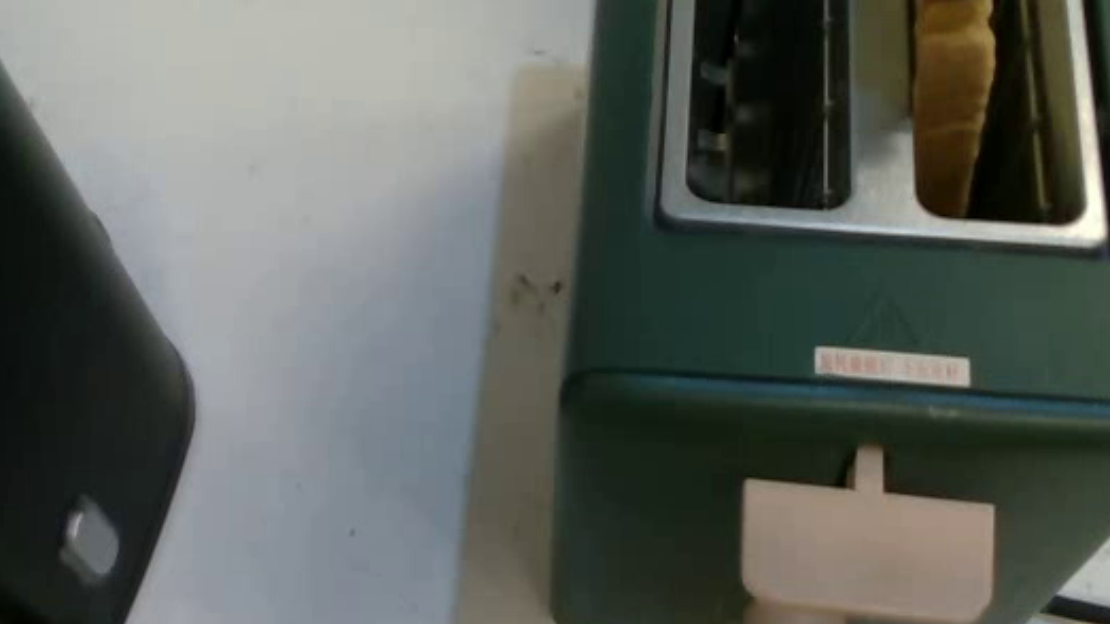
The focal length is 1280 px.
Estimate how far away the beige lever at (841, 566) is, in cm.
24.8
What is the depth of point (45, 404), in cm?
32.8
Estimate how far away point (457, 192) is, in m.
0.46
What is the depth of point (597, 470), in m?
0.28
